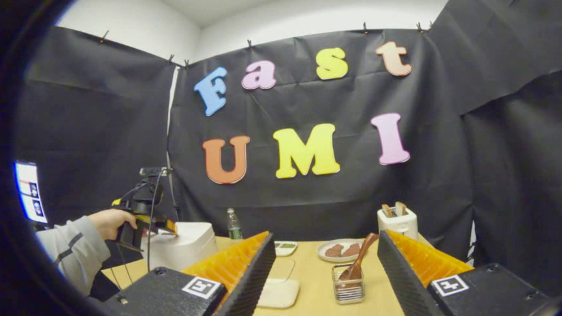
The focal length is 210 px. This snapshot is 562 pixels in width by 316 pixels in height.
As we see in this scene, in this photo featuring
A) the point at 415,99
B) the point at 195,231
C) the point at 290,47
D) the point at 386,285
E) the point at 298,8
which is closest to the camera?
the point at 386,285

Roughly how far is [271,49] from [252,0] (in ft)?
5.09

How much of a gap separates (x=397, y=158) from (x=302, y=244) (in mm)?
716

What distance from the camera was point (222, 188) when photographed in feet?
4.29

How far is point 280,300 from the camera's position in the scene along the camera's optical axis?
1.460 feet

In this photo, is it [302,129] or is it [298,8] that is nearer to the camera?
[302,129]

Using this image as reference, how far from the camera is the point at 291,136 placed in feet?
4.10

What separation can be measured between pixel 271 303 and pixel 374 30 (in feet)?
5.91

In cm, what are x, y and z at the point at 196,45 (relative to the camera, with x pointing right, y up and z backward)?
(-122.6, 164.7, -225.3)

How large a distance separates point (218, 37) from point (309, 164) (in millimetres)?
2081

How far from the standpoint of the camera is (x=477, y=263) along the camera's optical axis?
24.84 inches

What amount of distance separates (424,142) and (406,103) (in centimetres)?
27.8

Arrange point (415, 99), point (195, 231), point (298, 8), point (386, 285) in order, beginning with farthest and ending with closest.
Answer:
1. point (298, 8)
2. point (415, 99)
3. point (195, 231)
4. point (386, 285)

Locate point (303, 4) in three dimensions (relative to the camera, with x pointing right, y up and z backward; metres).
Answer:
(0.134, 1.899, -1.701)

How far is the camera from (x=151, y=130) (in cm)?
131.9

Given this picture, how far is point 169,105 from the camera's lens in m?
1.51

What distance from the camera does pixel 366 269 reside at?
1.849 feet

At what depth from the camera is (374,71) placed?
1109mm

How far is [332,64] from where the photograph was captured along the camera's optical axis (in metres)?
1.22

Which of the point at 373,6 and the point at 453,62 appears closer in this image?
the point at 453,62

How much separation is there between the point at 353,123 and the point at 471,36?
37.45 inches

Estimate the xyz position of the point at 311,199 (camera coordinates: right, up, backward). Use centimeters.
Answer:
(17.0, -26.7, -115.7)
